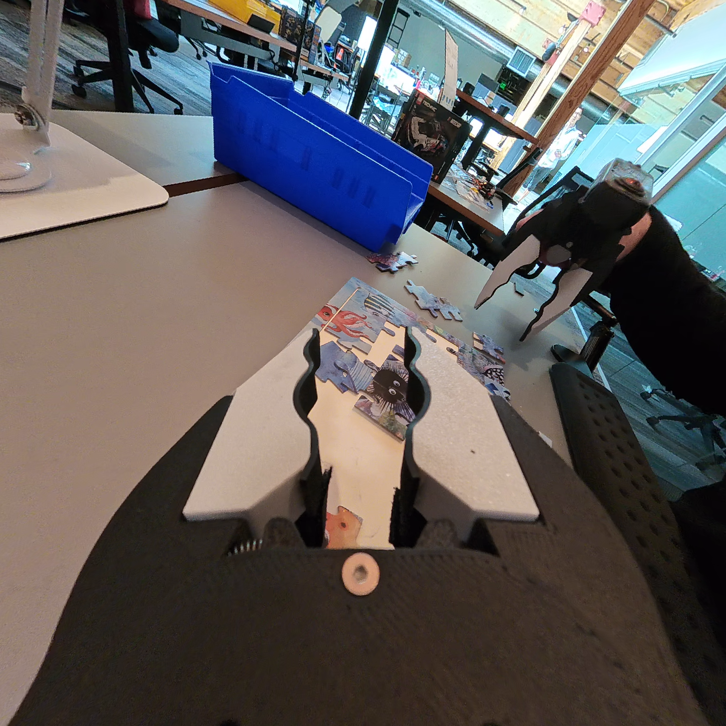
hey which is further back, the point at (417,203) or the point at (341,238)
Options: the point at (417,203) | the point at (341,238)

the point at (417,203)

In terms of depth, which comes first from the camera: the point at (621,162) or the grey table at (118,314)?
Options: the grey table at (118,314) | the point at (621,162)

the grey table at (118,314)

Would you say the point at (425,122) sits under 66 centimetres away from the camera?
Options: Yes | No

No

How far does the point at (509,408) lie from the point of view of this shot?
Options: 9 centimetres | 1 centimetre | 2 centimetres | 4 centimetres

9 centimetres

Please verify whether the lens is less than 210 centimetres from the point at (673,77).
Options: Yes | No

No

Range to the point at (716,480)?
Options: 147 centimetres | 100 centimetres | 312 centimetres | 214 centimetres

214 centimetres

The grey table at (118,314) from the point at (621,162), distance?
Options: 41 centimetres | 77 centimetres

41 centimetres

